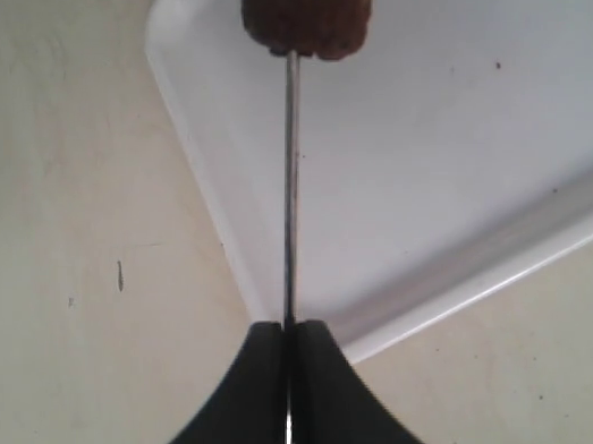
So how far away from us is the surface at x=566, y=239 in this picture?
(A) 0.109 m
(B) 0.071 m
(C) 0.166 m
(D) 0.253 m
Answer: C
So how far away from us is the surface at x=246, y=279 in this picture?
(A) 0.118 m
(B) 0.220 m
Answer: B
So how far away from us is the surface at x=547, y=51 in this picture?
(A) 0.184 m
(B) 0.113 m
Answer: A
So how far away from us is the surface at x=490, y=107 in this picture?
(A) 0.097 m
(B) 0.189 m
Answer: B
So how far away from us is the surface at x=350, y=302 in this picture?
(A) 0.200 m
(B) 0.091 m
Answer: A
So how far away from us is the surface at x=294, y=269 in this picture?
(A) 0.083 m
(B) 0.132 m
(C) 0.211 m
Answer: C
